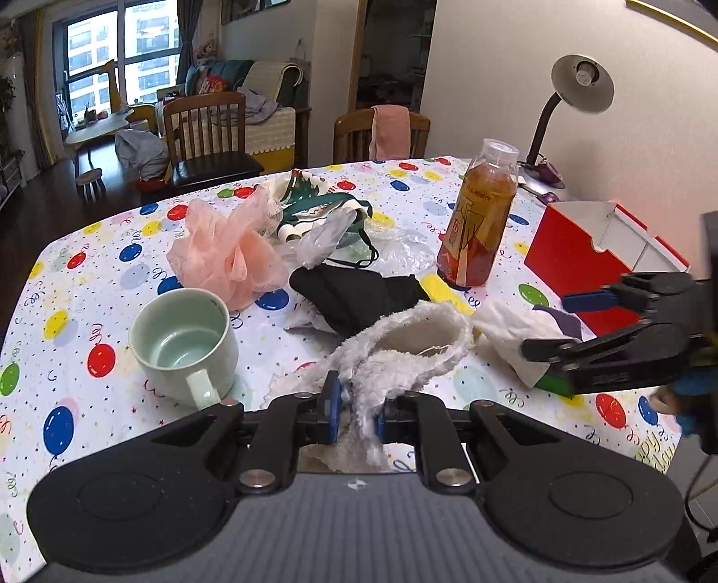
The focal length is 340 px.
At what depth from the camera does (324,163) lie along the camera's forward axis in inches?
84.41

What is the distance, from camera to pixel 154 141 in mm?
1805

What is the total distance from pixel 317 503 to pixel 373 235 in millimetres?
429

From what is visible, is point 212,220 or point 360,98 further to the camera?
point 360,98

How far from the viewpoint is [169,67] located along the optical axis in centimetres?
305.4

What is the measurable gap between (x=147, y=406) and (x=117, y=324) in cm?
11.8

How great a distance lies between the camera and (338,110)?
1.955m

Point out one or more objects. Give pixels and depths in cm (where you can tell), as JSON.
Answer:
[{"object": "desk lamp", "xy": [579, 90], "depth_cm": 46.6}, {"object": "green-and-white printed cloth", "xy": [314, 202], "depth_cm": 40.9}, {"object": "open red box", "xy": [584, 256], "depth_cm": 35.8}, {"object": "black cloth", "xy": [355, 292], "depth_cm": 28.0}, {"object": "fluffy white sock", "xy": [404, 354], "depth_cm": 12.8}, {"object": "pink mesh puff", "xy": [225, 256]}]

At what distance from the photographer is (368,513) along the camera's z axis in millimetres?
48

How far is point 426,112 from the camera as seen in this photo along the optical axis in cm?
115.3

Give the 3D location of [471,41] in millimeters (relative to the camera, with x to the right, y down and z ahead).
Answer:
(392, -869, 842)

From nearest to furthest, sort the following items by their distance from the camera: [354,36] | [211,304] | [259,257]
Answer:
1. [211,304]
2. [259,257]
3. [354,36]

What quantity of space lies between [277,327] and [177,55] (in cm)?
467.0

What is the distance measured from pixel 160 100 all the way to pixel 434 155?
3614 millimetres

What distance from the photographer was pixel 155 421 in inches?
9.12

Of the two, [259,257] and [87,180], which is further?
[87,180]

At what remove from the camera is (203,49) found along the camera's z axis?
3.028m

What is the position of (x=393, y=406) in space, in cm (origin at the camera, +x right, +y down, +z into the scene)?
(1.2, 3.5, 10.4)
